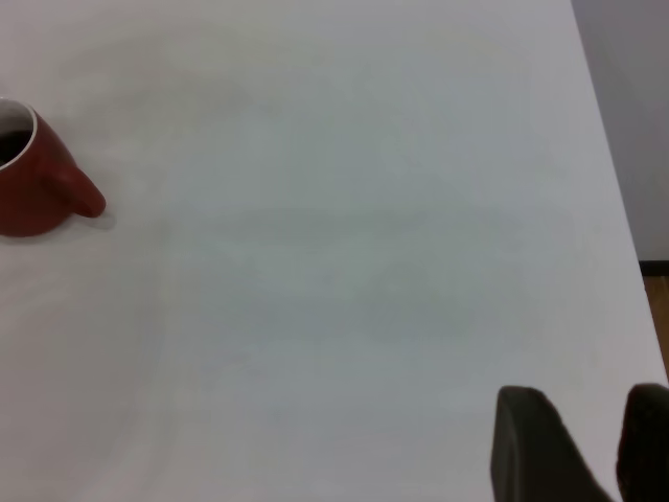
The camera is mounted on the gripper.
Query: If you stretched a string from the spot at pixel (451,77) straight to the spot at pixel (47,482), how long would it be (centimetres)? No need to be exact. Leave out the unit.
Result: 51
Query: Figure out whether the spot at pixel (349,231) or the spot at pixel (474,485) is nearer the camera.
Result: spot at pixel (474,485)
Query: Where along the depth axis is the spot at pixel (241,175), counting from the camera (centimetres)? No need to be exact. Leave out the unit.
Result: 59
